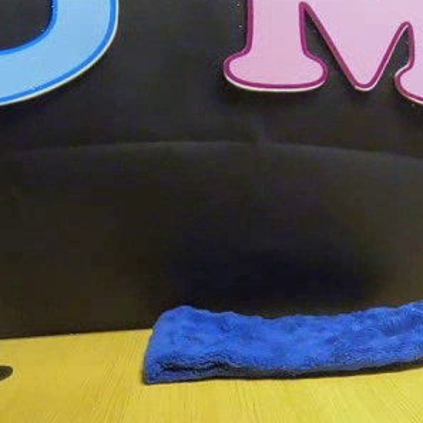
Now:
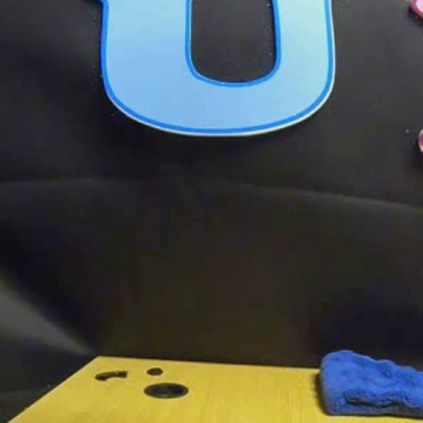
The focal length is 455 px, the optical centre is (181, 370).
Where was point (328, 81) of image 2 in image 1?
[110, 26]
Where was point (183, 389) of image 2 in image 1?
[7, 371]
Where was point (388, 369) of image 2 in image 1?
[227, 322]
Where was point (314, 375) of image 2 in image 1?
[148, 337]
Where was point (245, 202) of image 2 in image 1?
[39, 169]
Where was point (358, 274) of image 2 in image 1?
[175, 225]
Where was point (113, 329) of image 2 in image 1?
out of view
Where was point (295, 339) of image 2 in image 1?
[137, 299]
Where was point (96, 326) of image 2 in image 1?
out of view
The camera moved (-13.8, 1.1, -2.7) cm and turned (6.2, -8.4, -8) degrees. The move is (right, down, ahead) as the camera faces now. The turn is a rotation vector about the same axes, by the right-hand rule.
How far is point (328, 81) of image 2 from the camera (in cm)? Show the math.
Match in image 1: (110, 26)
Lens distortion: too large to triangulate
Depth by eye ≈ 42.4 cm
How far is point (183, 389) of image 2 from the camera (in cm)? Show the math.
Match in image 1: (7, 371)
Lens distortion: too large to triangulate
Depth by eye ≈ 58.0 cm
